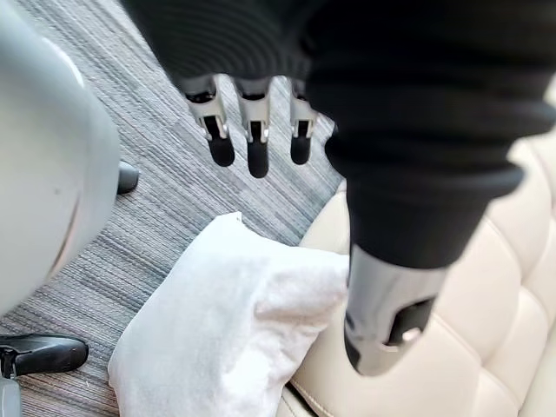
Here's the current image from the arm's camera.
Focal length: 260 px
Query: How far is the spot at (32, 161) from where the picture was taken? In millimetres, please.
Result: 146
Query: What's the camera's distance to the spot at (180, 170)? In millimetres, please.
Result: 592
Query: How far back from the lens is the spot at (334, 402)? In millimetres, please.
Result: 352
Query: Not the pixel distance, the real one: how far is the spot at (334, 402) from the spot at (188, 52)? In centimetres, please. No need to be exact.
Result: 42
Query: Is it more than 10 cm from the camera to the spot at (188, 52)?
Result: No
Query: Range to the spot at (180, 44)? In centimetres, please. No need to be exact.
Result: 7
